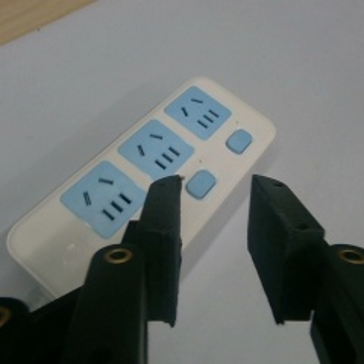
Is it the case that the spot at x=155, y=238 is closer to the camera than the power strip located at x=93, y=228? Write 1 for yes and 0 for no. 1
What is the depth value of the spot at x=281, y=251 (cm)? 7.7 centimeters from the camera.
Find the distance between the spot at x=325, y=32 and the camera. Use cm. Its depth is about 33.1 centimeters.
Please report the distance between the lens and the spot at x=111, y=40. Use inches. It's 10.7 inches away.
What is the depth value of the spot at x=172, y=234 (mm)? Roughly 78 millimeters.
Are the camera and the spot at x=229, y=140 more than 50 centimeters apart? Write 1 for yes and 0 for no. 0
